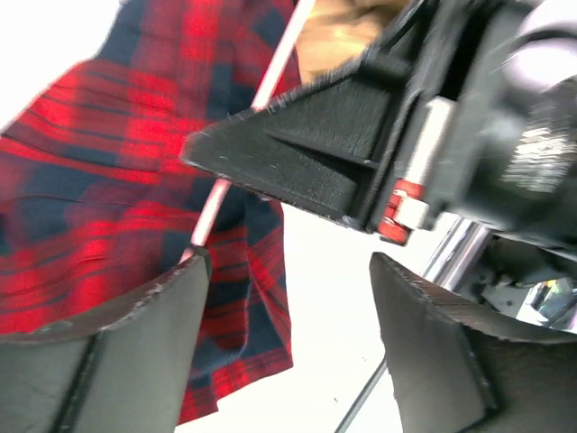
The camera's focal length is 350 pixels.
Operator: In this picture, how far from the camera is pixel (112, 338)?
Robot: The depth is 7.2 cm.
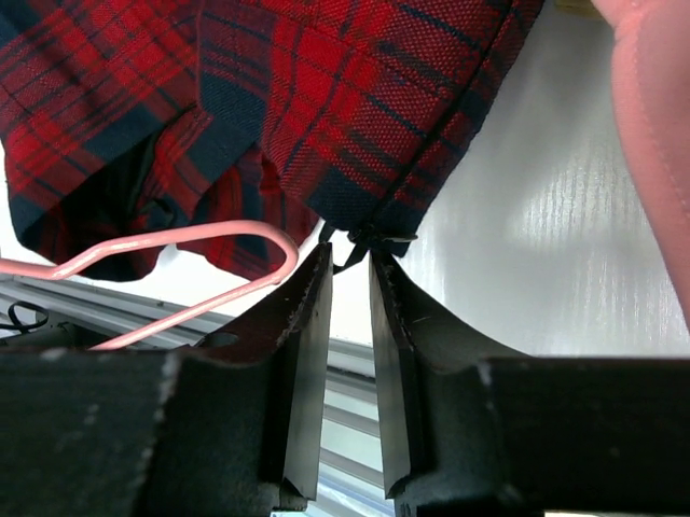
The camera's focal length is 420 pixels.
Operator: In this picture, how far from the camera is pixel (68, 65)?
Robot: The depth is 22.2 cm.
